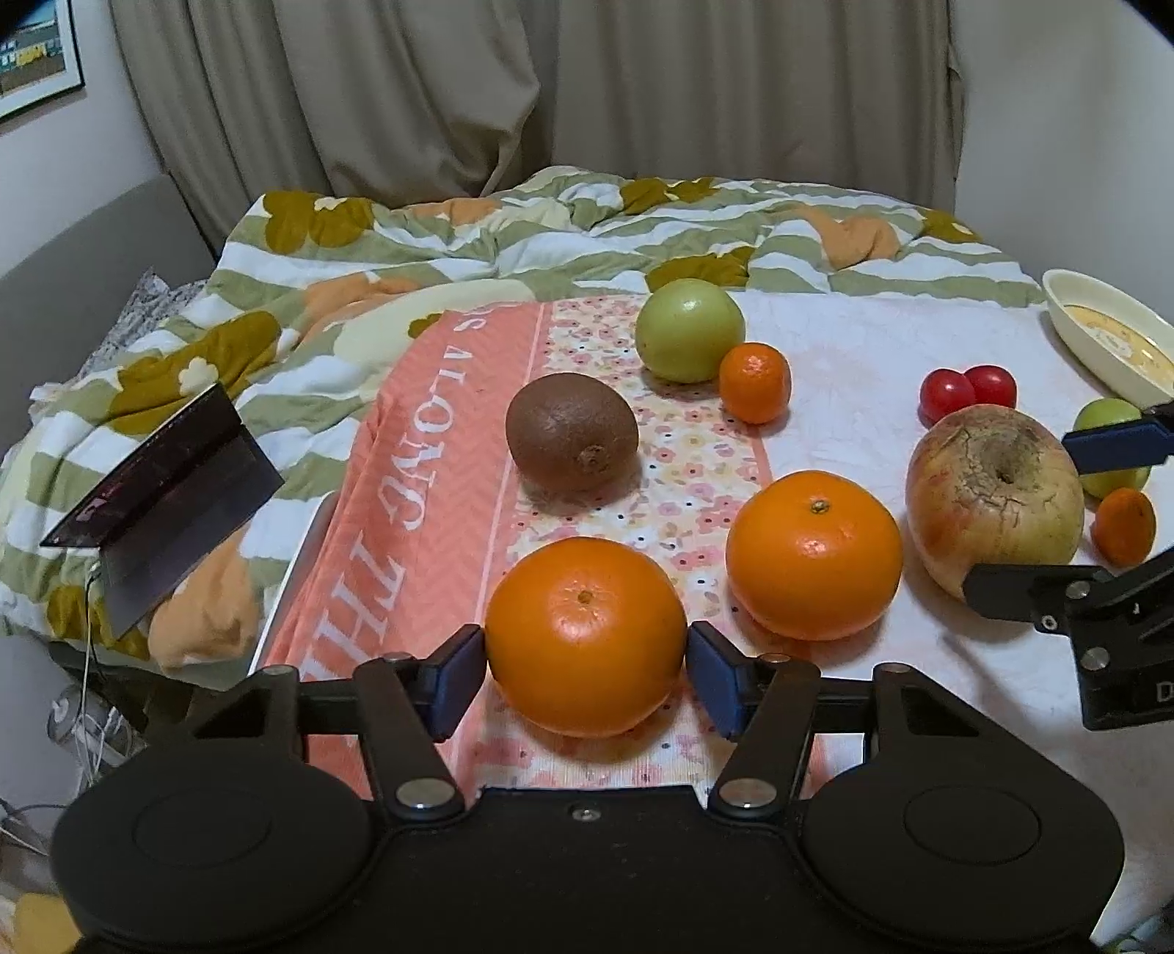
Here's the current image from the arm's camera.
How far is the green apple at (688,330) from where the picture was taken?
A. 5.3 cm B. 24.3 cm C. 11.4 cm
B
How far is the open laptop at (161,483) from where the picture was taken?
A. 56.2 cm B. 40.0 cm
A
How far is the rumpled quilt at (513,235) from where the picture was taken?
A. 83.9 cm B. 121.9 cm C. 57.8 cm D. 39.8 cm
A
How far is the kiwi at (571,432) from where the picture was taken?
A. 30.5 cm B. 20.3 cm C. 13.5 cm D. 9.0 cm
B
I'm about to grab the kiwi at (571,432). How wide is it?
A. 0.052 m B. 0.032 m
A
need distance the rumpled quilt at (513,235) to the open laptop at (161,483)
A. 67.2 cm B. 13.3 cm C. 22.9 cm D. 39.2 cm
A
